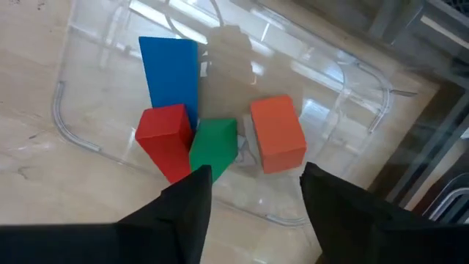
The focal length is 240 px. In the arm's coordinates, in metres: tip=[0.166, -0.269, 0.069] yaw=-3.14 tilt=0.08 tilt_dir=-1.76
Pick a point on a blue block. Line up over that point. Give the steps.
Blue block: at (168, 53)
Spot straight below the gripper: (247, 129)
Gap right in the image ≈ -0.050 m
Gap up in the image ≈ 0.055 m
Image right, in the arm's axes = (cos(yaw), sin(yaw)) = (cos(-3.14), sin(-3.14)) = (-1.000, -0.002)
Image up, in the arm's axes = (-sin(yaw), cos(yaw)) = (0.002, -1.000)
Move = gap right * image right + gap up * image up = -0.050 * (-1.000, -0.002) + 0.055 * (0.002, -1.000) = (0.050, -0.055) m
Target = tip + move = (0.166, -0.269) + (0.050, -0.055) = (0.216, -0.324) m
Distance to move = sqrt(0.050^2 + (-0.055)^2) = 0.074 m
Lined up already (within 0.02 m)? 0.074 >= 0.02, so no
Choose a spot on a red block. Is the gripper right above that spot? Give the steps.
Red block: at (163, 134)
Spot straight below the gripper: (247, 129)
Gap right in the image ≈ -0.052 m
Gap up in the image ≈ 0.009 m (measured in the arm's xy plane; from this camera angle, the point appears below the landing spot)
Image right, in the arm's axes = (cos(yaw), sin(yaw)) = (cos(-3.14), sin(-3.14)) = (-1.000, -0.002)
Image up, in the arm's axes = (-sin(yaw), cos(yaw)) = (0.002, -1.000)
Move = gap right * image right + gap up * image up = -0.052 * (-1.000, -0.002) + 0.009 * (0.002, -1.000) = (0.052, -0.009) m
Target = tip + move = (0.166, -0.269) + (0.052, -0.009) = (0.218, -0.278) m
Distance to move = sqrt(0.052^2 + (-0.009)^2) = 0.053 m
Lined up (within 0.02 m)? 0.053 >= 0.02, so no
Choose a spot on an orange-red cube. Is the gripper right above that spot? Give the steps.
Orange-red cube: at (279, 131)
Spot straight below the gripper: (247, 129)
Gap right in the image ≈ 0.019 m
Gap up in the image ≈ 0.008 m
Image right, in the arm's axes = (cos(yaw), sin(yaw)) = (cos(-3.14), sin(-3.14)) = (-1.000, -0.002)
Image up, in the arm's axes = (-sin(yaw), cos(yaw)) = (0.002, -1.000)
Move = gap right * image right + gap up * image up = 0.019 * (-1.000, -0.002) + 0.008 * (0.002, -1.000) = (-0.019, -0.008) m
Target = tip + move = (0.166, -0.269) + (-0.019, -0.008) = (0.147, -0.277) m
Distance to move = sqrt((-0.019)^2 + (-0.008)^2) = 0.021 m
Lined up (within 0.02 m)? 0.021 >= 0.02, so no
